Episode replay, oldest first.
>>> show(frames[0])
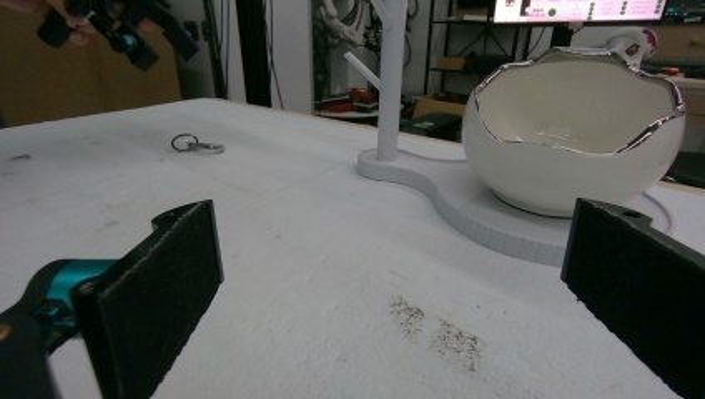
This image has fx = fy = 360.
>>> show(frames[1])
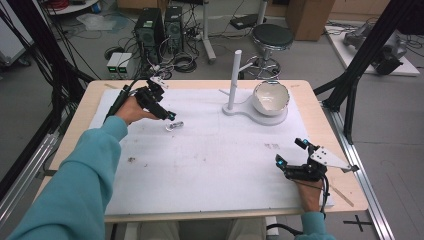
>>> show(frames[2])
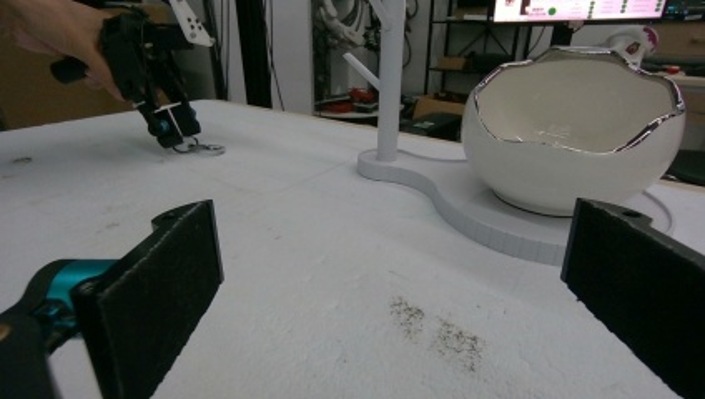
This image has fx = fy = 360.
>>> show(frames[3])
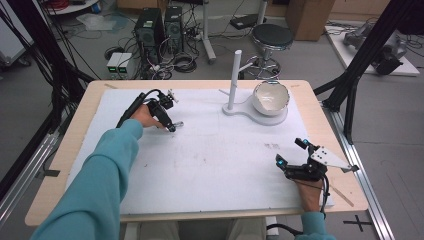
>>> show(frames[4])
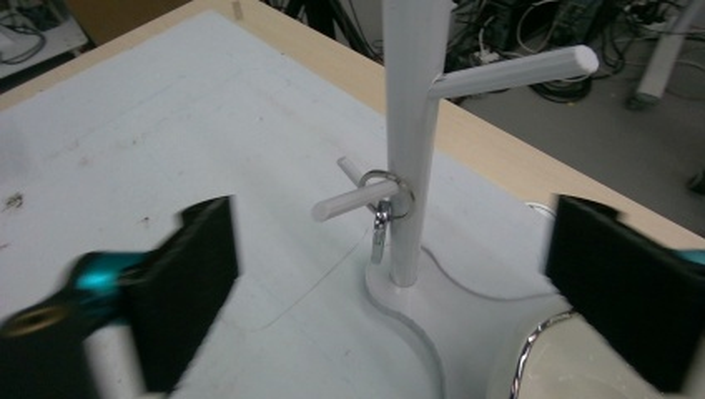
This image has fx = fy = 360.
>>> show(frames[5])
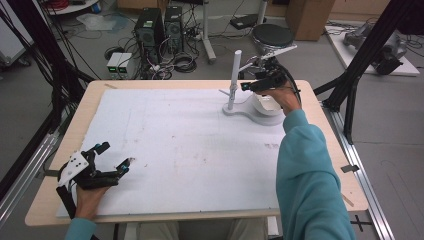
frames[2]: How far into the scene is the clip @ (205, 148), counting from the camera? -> Estimated at 427 millimeters.
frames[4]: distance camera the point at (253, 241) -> Close to 310 millimeters.
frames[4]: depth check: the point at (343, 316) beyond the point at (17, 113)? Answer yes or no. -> no
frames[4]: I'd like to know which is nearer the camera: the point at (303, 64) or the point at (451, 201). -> The point at (451, 201) is the nearer one.
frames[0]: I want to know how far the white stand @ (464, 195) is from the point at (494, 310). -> About 113 millimeters, straight-line.
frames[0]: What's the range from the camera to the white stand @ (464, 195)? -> About 275 millimeters.
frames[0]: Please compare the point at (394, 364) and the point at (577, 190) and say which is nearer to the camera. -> The point at (394, 364) is the nearer one.
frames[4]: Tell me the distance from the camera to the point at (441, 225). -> Depth: 296 millimeters.
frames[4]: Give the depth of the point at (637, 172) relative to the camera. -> The point at (637, 172) sits about 1139 millimeters away.
